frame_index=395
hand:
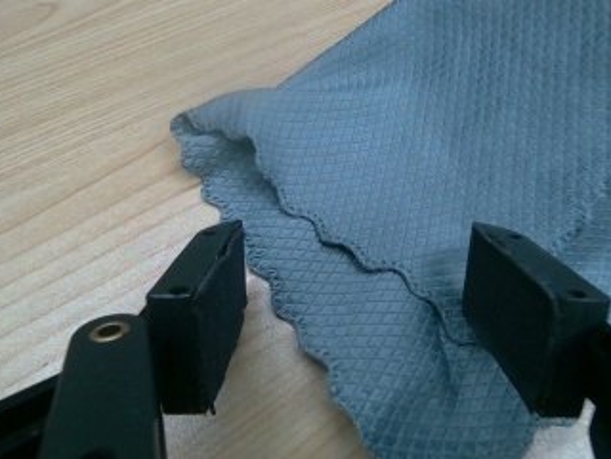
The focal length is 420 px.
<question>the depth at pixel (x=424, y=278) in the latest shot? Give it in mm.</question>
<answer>95</answer>
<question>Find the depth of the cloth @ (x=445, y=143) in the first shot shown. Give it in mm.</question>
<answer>119</answer>
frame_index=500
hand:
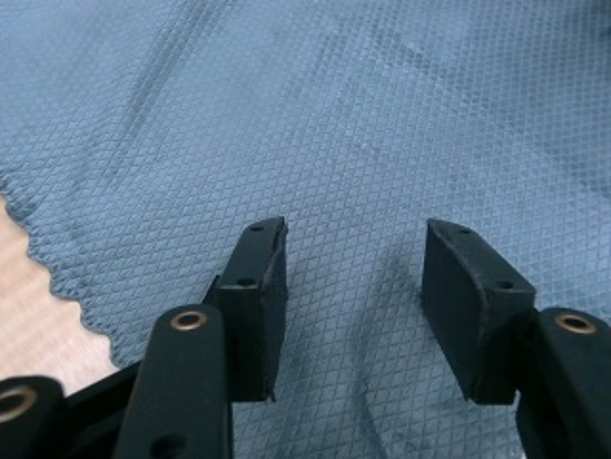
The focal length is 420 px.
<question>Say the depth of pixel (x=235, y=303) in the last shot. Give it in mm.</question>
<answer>70</answer>
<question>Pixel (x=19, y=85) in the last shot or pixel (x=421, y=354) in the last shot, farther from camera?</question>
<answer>pixel (x=19, y=85) in the last shot</answer>
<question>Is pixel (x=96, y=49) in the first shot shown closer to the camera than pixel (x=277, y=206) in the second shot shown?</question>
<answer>No.</answer>
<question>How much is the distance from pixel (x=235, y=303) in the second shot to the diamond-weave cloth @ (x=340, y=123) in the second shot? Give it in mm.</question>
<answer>82</answer>
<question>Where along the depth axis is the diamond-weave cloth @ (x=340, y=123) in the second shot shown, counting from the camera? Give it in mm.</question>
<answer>134</answer>
